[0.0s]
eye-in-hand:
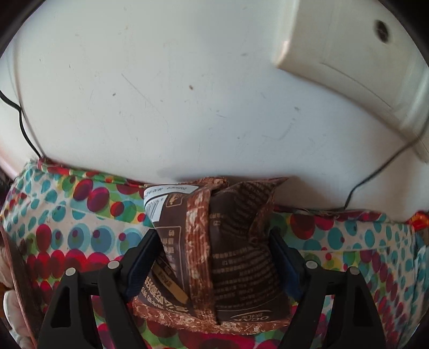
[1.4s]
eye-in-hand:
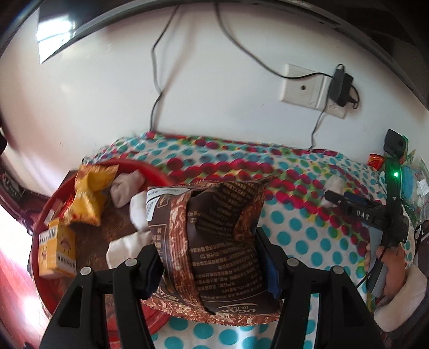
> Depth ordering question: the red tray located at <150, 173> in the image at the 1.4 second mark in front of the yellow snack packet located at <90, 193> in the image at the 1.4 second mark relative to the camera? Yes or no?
no
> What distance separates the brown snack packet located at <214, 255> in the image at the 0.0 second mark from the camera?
About 2.5in.
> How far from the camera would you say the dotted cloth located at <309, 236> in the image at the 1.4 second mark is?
Maybe 8.9in.
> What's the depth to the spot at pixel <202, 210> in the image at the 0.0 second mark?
Close to 2.8in.
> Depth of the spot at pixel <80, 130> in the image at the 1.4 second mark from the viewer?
15.1in.
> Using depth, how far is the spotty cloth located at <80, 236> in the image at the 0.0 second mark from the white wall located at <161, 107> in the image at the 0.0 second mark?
They're about 5.6in apart.
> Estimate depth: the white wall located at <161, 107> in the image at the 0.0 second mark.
The camera is 3.2in from the white wall located at <161, 107> in the image at the 0.0 second mark.
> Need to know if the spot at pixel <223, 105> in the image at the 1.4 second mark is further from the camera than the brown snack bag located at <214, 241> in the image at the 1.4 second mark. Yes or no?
yes
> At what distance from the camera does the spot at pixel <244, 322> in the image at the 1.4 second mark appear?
Maybe 3.2in.
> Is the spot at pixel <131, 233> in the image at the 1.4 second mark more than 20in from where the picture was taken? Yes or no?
no
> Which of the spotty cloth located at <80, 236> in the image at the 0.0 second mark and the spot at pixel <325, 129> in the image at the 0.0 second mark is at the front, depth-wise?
The spot at pixel <325, 129> in the image at the 0.0 second mark is closer.
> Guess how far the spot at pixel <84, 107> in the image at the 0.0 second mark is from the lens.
Maybe 3.2in.
